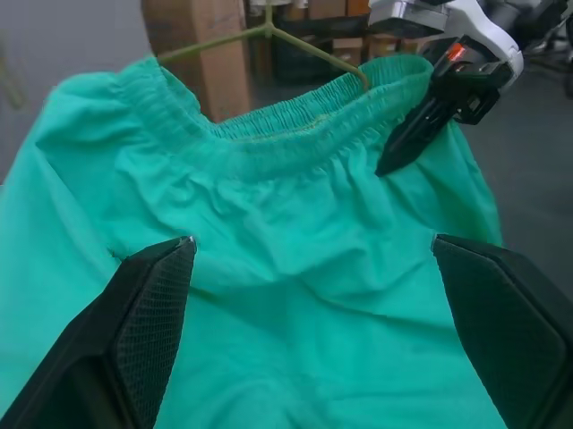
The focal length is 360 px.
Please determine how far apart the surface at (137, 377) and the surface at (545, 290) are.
It comes to 81 mm.
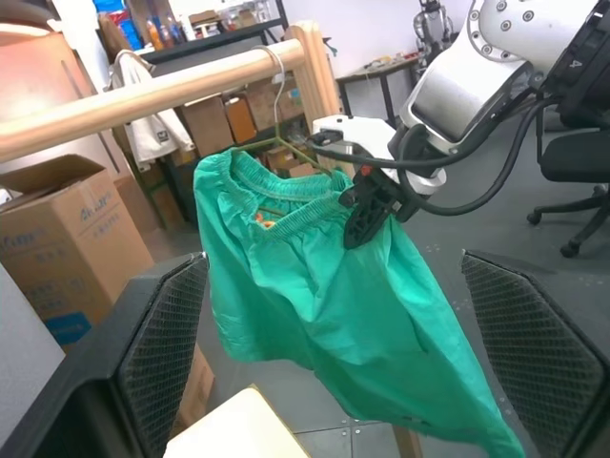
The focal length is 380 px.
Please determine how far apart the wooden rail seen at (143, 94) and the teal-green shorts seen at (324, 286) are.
It comes to 349 mm.
